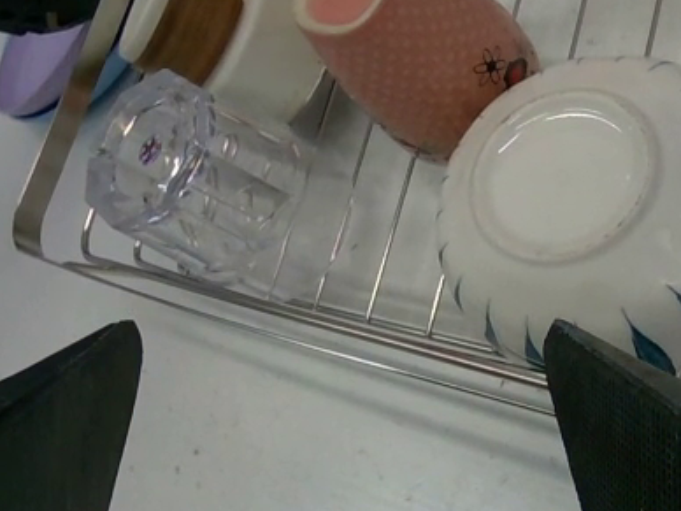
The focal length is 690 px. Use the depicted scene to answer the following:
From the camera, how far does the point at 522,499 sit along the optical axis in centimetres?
25.6

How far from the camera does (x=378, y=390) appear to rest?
12.05 inches

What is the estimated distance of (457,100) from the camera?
243 mm

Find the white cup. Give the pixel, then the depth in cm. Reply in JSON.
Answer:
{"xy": [258, 44], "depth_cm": 30.0}

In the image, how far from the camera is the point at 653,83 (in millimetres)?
196

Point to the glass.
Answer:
(200,171)

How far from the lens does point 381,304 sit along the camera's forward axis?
12.44 inches

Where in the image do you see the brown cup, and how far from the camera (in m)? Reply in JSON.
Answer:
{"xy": [207, 23], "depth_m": 0.292}

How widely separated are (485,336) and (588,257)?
48 millimetres

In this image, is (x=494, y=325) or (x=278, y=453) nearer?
(x=494, y=325)

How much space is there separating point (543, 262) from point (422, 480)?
12.7 cm

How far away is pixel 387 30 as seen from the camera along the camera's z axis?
0.714 ft

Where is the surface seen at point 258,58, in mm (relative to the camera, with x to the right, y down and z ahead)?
(-36, -87, 302)

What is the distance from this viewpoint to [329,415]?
12.51 inches

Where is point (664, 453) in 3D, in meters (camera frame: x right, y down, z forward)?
(0.044, 0.027, 0.093)

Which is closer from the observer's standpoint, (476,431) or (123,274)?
(476,431)

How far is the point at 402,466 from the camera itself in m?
0.29

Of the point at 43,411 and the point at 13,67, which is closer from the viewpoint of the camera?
the point at 43,411

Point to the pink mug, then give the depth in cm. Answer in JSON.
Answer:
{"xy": [409, 30], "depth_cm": 22.0}

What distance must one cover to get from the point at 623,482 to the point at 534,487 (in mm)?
158

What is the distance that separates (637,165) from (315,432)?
0.635ft
